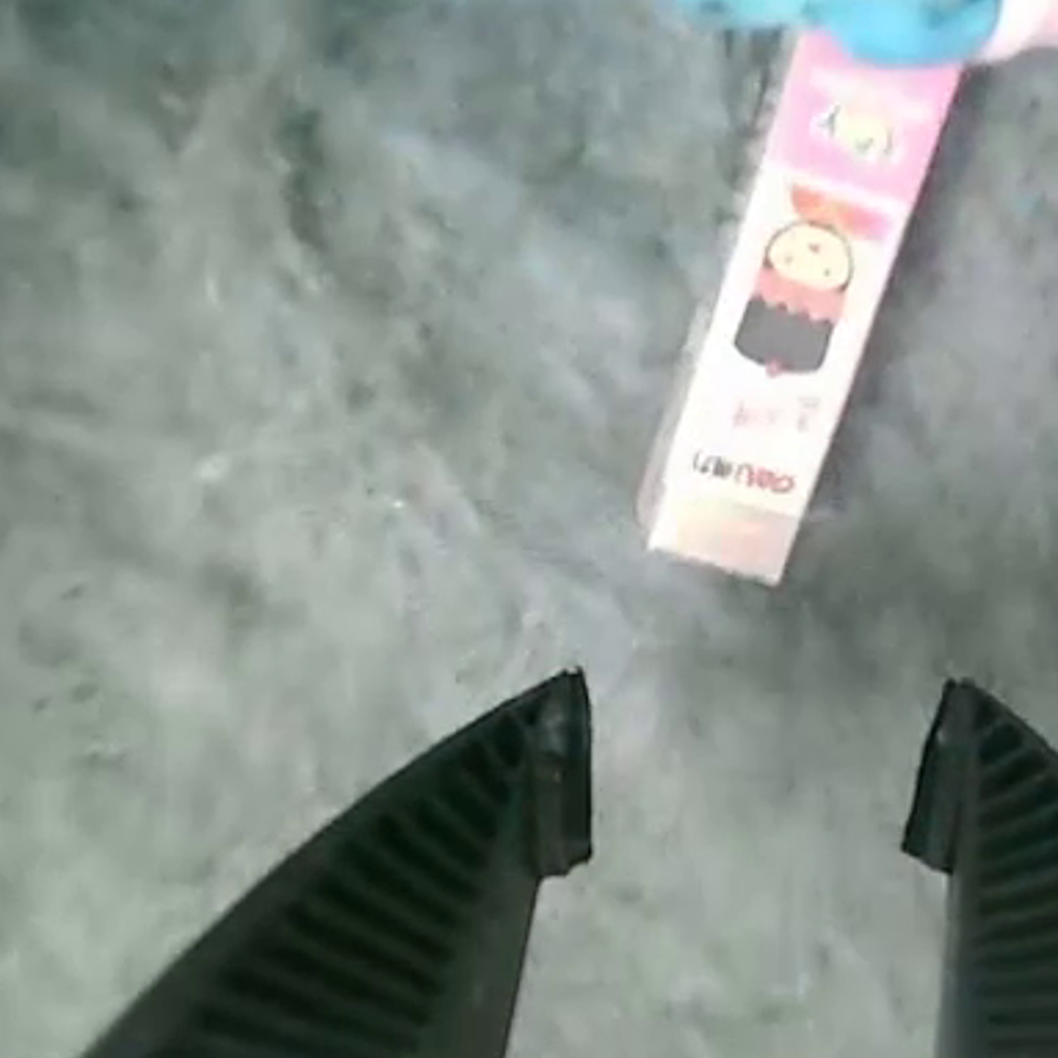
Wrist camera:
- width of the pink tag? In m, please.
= 0.016
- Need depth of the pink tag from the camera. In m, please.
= 0.129
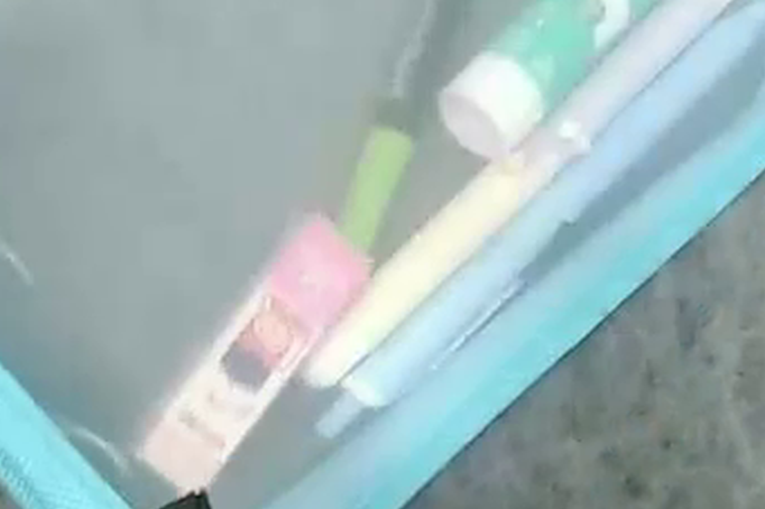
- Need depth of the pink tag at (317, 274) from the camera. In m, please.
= 0.214
